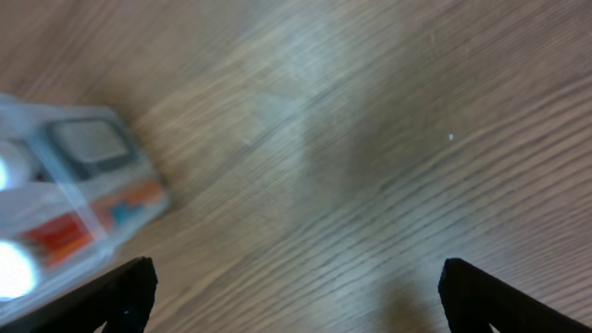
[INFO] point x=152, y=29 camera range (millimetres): 255
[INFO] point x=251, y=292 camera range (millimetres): 305
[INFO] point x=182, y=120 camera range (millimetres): 271
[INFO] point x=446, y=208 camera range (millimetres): 254
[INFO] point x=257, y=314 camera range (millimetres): 310
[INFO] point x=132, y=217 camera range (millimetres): 241
